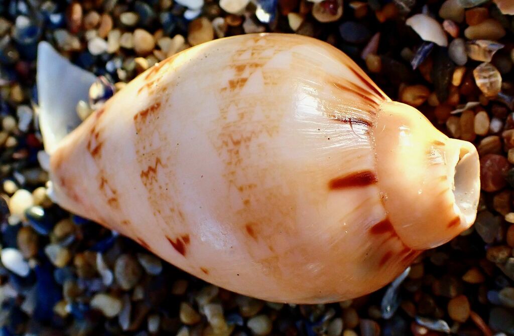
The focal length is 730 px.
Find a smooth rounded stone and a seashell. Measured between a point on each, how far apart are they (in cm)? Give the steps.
Smooth rounded stone: at (486, 30), depth ≈ 11.5 cm
Seashell: at (269, 169), depth ≈ 9.6 cm
Offset across the image ≈ 4.1 cm
Depth offset = 11.5 − 9.6 = 1.9 cm
Straight-line distance = √(offset across the image² + depth offset²) = √(4.1² + 1.9²) = 4.5 cm
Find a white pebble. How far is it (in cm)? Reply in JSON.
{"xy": [106, 305], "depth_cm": 13.2}
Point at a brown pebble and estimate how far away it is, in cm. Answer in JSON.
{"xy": [493, 172], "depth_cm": 11.5}
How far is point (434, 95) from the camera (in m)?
0.12
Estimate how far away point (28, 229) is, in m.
0.14
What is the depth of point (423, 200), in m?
0.10
